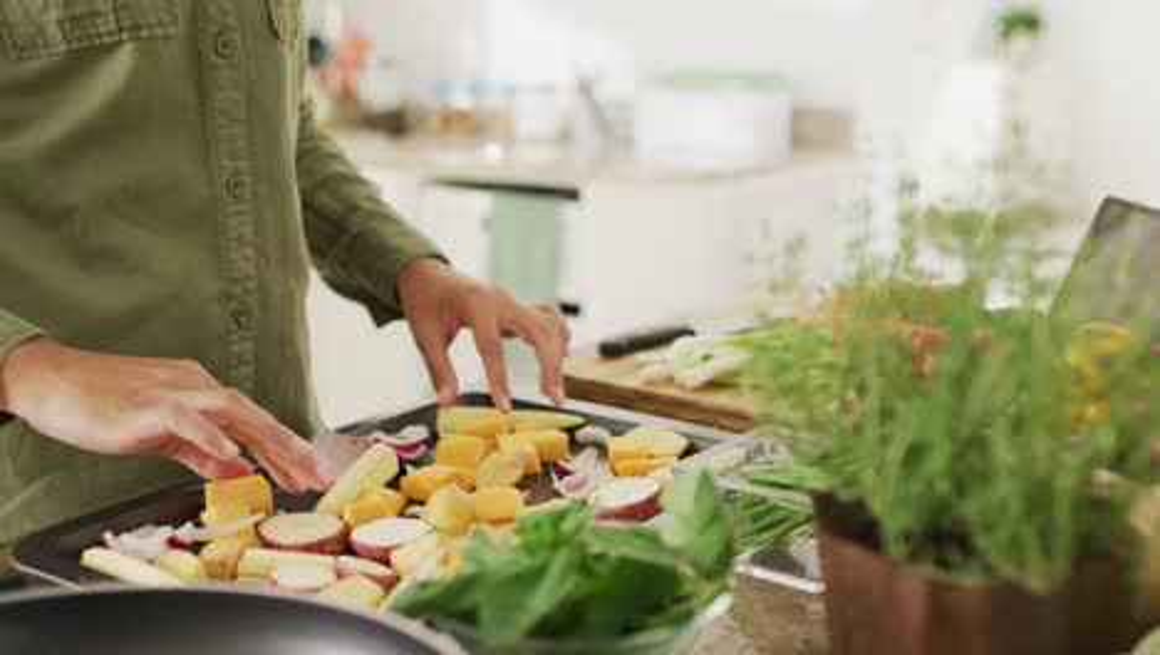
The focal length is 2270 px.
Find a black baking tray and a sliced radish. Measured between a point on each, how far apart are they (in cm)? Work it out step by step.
Black baking tray: at (187, 497), depth ~ 127.3 cm
Sliced radish: at (303, 532), depth ~ 123.0 cm
Gap in the image plane ~ 7.2 cm
Depth gap = 127.3 - 123.0 = 4.3 cm
Straight-line distance = sqrt(gap in the image plane**2 + depth gap**2) = sqrt(7.2**2 + 4.3**2) = 8.4 cm
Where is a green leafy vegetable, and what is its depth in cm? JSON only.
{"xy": [588, 571], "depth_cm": 102.2}
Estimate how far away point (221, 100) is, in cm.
140.3
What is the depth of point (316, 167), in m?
1.57
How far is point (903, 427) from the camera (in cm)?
98.3
